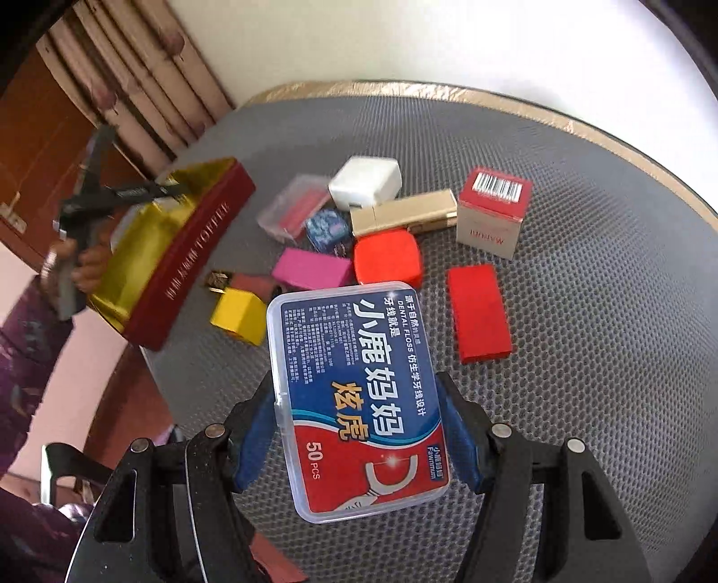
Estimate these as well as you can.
Q1. the depth at the surface at (x=545, y=184)?
A1. 0.186 m

Q2. How far away from the viewer does the surface at (x=354, y=81) sit?
A2. 0.397 m

Q3. In this picture, how far from the camera is the surface at (x=571, y=182)?
A3. 0.179 m

Q4. How far is the surface at (x=136, y=219) from me, looking through this camera?
A4. 0.305 m

Q5. Let me check the distance from the surface at (x=489, y=248) to the surface at (x=451, y=97).
A5. 0.279 m

Q6. depth from camera for the surface at (x=489, y=248)
A6. 0.170 m

Q7. Range to the surface at (x=451, y=97)?
A7. 0.287 m

Q8. Could you estimate how far the surface at (x=356, y=126) is from the camera?
A8. 0.301 m

